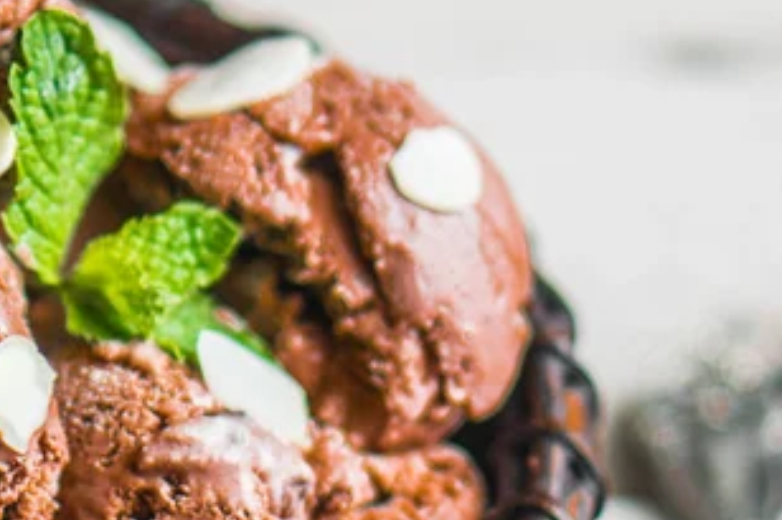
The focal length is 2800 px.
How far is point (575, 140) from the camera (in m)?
0.428
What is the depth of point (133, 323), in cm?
30.6
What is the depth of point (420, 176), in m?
0.316
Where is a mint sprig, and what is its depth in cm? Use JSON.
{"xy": [64, 186], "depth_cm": 30.8}
